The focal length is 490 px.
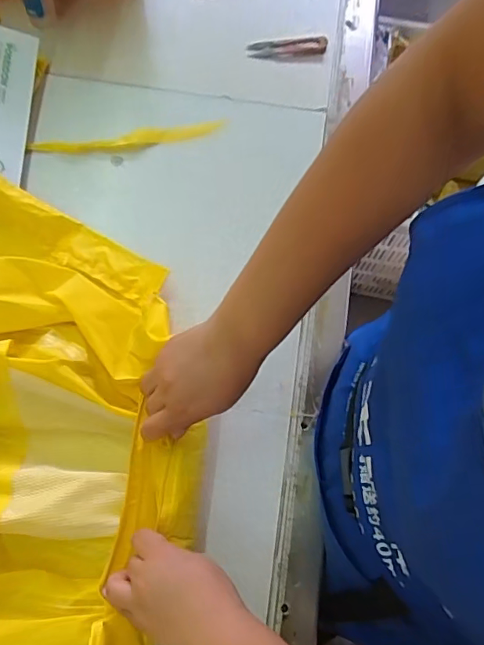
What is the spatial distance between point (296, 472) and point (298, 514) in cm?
4.3

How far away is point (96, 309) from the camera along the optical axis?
20.20 inches

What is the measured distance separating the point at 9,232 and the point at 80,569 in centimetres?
38.1

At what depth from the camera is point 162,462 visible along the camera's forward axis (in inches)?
17.54

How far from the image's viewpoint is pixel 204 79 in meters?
0.726

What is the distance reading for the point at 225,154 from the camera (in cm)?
67.8

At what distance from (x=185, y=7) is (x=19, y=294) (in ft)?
1.671

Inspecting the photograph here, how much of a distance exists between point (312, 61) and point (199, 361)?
1.731 ft

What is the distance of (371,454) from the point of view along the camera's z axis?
0.287 m

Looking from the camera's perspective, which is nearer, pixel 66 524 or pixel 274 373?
pixel 66 524

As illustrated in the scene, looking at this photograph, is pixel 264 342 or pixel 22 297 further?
pixel 22 297

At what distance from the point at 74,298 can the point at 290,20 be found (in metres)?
0.522

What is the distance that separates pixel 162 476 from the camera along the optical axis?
438 mm

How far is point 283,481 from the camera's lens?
48.7 centimetres

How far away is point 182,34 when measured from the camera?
0.766 meters

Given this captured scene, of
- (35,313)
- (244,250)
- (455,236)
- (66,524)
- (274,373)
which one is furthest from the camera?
(244,250)

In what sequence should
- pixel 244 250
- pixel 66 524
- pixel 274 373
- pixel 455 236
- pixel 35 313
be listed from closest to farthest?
pixel 455 236 → pixel 66 524 → pixel 35 313 → pixel 274 373 → pixel 244 250

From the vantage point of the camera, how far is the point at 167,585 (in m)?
0.331

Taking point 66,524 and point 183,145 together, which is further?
point 183,145

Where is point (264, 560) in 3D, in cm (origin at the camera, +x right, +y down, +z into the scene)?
(2.2, 24.3, 45.0)

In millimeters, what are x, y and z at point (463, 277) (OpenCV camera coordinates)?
(92, -13, 227)

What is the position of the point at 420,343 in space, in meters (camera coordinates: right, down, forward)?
(0.083, 0.016, 0.245)

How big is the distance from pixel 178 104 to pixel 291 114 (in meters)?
0.147
